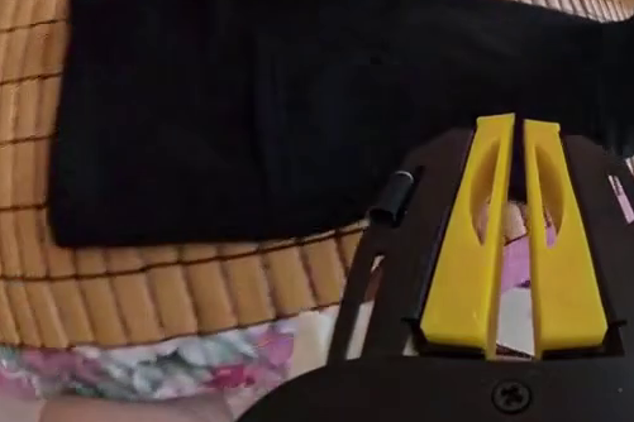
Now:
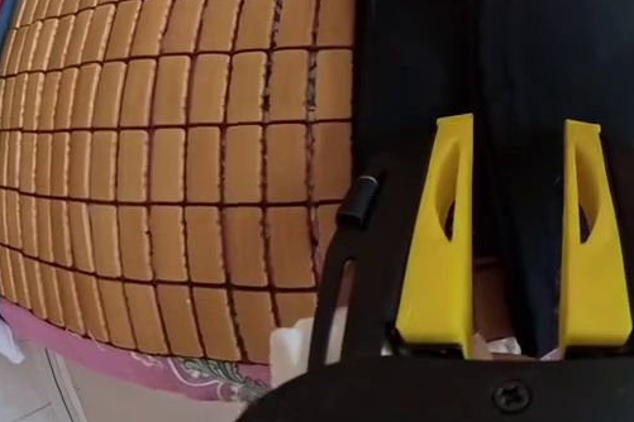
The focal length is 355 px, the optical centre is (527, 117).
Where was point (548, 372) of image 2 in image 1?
on the gripper
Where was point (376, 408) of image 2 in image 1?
on the gripper
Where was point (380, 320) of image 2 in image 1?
on the gripper
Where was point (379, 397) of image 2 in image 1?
on the gripper
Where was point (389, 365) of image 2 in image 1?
on the gripper
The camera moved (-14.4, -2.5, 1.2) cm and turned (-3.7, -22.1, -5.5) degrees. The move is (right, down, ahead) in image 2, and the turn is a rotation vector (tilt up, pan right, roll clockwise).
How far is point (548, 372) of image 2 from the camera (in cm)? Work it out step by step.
Same point in image 1: it moves with the camera, so can't triangulate
Estimated depth ≈ 4.9 cm
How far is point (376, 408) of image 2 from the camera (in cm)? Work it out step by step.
Same point in image 1: it moves with the camera, so can't triangulate
Estimated depth ≈ 4.2 cm
